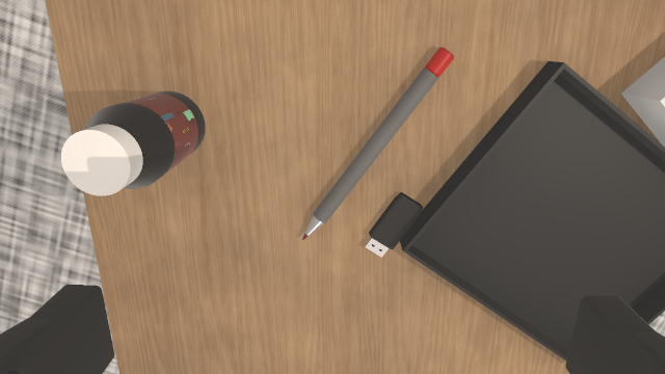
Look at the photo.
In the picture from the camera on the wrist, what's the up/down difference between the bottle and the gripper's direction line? From the hand camera's perspective, the bottle is offset from the gripper centerline by 1.2 centimeters up.
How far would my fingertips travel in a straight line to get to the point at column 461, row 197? The gap between the jaw tips and the point at column 461, row 197 is about 21.1 centimeters.
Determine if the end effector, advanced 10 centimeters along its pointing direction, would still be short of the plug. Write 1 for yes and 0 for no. 1
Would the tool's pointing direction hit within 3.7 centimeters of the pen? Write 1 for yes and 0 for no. 1
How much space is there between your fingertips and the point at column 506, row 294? The gap between the jaw tips and the point at column 506, row 294 is about 25.2 centimeters.
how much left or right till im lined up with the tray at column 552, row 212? The lateral offset of the tray from the gripper fingertips is 14.0 centimeters right.
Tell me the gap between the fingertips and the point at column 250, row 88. Distance from the claw tips to the point at column 250, row 88 is estimated at 20.3 centimeters.
